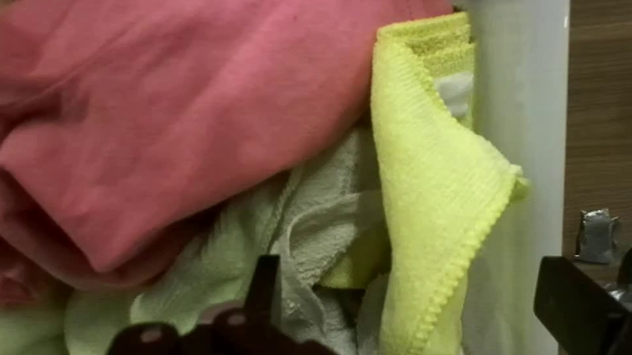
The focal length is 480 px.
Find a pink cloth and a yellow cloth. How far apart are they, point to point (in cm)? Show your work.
Pink cloth: at (149, 86), depth ≈ 14.7 cm
Yellow cloth: at (450, 179), depth ≈ 14.6 cm
Offset in the image plane ≈ 9.7 cm
Depth offset = 14.7 − 14.6 = 0.1 cm
Total distance = √(offset in the image plane² + depth offset²) = √(9.7² + 0.1²) = 9.7 cm
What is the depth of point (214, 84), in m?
0.15
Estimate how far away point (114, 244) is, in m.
0.15
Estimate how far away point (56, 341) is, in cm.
21.9
